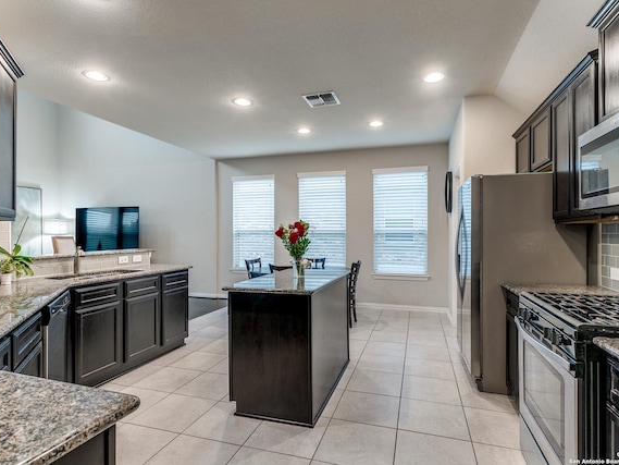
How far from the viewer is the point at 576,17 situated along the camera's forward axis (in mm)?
2165

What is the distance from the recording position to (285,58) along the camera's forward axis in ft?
9.33

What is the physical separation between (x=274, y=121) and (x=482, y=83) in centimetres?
243

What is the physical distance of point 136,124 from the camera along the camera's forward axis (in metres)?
4.54

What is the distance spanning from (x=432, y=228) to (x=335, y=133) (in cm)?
222

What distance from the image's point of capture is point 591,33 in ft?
7.22

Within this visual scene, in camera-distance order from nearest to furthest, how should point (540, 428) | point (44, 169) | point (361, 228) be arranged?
point (540, 428) → point (361, 228) → point (44, 169)

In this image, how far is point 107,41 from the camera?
2591 millimetres

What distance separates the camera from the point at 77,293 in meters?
2.83

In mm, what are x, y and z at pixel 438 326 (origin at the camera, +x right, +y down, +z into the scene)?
(1817, 1312, 4790)

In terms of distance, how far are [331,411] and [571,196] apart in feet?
7.50

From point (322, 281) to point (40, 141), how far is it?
28.0ft

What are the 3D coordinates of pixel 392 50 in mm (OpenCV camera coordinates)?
(655, -1436, 2708)

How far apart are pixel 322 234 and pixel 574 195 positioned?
4232 millimetres

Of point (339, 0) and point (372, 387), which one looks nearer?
point (339, 0)

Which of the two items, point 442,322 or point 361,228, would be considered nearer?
point 442,322

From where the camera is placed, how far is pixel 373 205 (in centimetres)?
592

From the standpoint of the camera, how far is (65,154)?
8.20 metres

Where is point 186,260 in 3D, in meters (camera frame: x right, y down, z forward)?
(-2.53, 0.58, 7.11)

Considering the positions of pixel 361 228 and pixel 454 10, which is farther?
pixel 361 228

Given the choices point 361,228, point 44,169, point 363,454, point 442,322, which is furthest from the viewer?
point 44,169

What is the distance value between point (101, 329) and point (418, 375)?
2.88m

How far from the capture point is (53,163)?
8.20 meters
